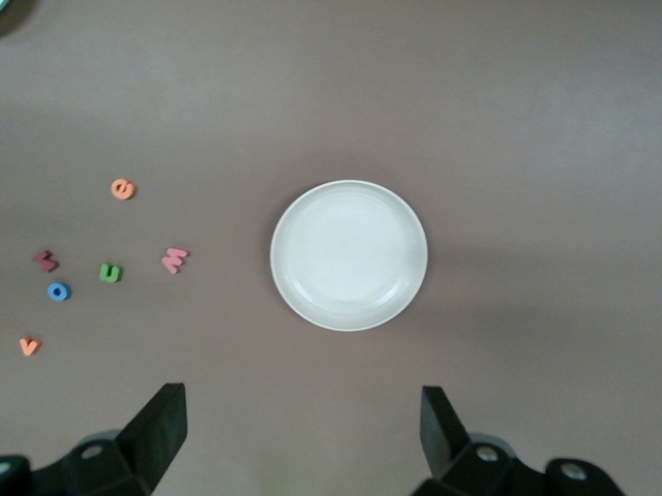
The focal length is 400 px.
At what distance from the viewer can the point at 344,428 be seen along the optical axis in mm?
594

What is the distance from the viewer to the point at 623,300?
544 mm

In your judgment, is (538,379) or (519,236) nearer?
(519,236)

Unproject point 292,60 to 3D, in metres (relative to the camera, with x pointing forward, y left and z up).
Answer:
(0.478, 0.050, 0.227)

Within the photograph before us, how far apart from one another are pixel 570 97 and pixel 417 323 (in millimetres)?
345

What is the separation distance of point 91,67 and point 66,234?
215 mm

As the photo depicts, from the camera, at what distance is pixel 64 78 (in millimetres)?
484

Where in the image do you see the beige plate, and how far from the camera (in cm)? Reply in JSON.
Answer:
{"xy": [349, 255], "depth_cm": 52.8}

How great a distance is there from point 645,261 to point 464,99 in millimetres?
330

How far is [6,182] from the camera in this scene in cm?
51.3

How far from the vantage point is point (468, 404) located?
58.2cm

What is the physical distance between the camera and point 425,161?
504 millimetres

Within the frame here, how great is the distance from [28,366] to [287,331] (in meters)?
0.381

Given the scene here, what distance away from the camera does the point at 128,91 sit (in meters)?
0.487

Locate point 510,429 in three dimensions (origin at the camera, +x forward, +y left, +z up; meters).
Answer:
(0.591, -0.263, -0.268)

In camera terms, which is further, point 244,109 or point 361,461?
point 361,461

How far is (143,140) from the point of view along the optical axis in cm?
50.0

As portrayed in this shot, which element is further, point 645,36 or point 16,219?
point 16,219
